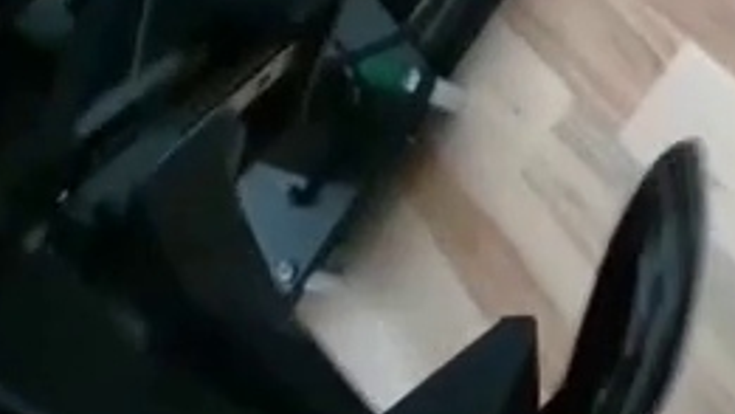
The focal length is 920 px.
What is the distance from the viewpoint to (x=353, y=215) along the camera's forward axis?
16.97 inches

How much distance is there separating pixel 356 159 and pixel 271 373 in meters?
0.264

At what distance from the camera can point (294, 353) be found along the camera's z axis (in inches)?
6.58

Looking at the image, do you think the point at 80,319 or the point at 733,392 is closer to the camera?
the point at 80,319

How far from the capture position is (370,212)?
446mm

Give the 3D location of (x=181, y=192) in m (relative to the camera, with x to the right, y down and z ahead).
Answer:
(-0.030, -0.002, 0.165)

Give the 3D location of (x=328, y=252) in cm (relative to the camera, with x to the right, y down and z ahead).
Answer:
(-1.6, 2.1, 43.4)

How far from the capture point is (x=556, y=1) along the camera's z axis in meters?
0.375

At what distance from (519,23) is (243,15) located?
8.88 inches

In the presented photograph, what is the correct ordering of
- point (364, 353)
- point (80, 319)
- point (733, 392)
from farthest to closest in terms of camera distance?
point (364, 353) → point (733, 392) → point (80, 319)

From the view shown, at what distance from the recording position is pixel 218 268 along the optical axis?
0.167 metres

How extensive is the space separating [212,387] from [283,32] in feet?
0.250

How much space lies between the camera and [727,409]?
25.7 centimetres

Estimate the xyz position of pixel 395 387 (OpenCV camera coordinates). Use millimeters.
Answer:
(13, 76, 394)

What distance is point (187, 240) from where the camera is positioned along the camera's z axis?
0.539 ft

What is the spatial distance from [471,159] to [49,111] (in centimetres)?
24.6

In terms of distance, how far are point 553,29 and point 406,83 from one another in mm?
68

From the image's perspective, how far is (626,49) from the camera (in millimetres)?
334

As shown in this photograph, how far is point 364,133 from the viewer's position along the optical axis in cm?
41.7

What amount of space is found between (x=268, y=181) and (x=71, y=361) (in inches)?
12.67

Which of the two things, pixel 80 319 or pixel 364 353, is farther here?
pixel 364 353

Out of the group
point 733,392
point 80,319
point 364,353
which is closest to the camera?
point 80,319
